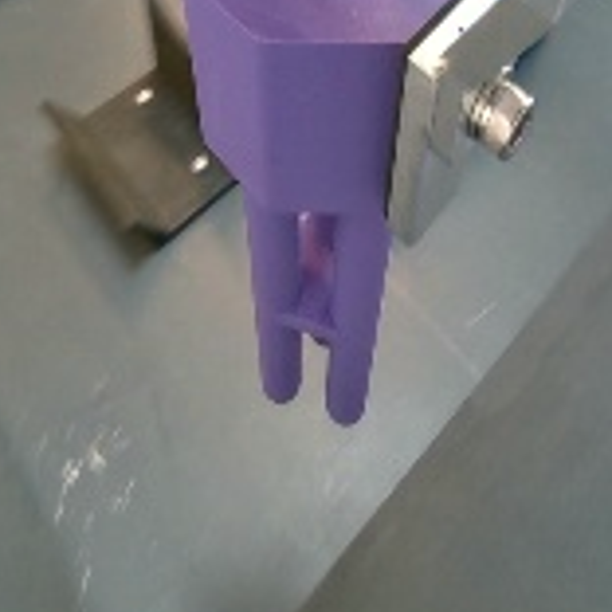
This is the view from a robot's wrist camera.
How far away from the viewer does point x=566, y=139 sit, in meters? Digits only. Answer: 0.503
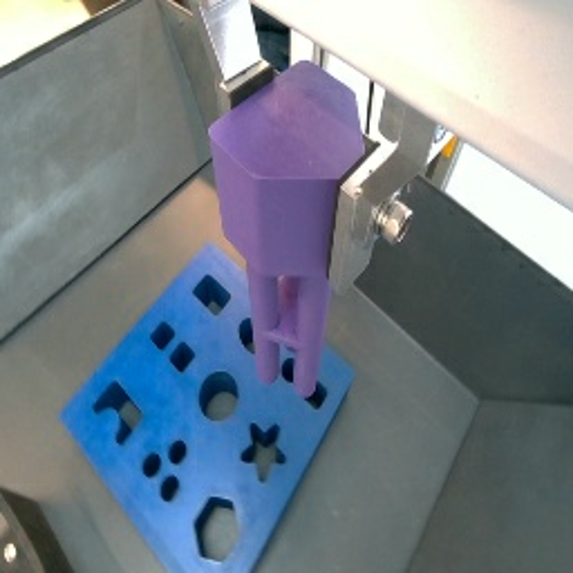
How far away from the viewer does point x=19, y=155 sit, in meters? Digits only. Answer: 0.451
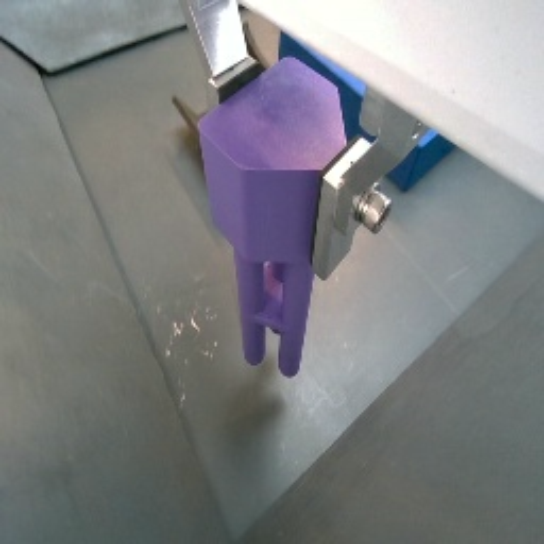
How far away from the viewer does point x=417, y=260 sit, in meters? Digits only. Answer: 0.334
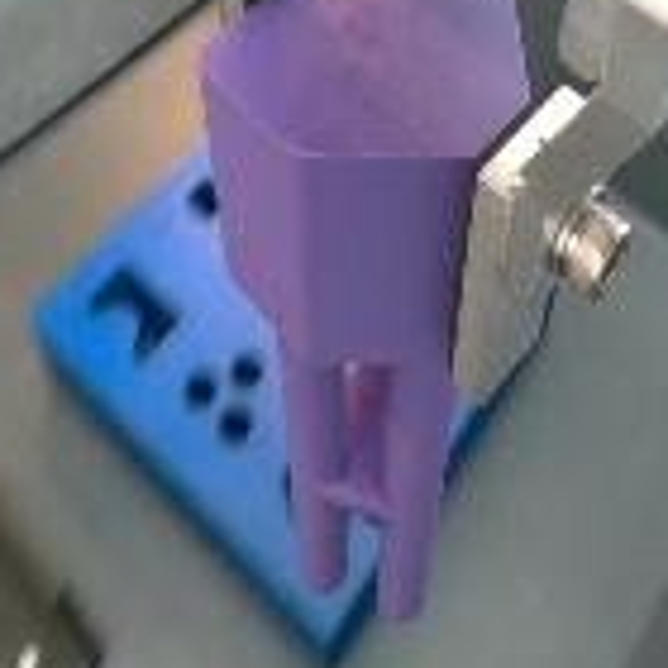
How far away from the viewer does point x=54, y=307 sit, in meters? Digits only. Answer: 0.435
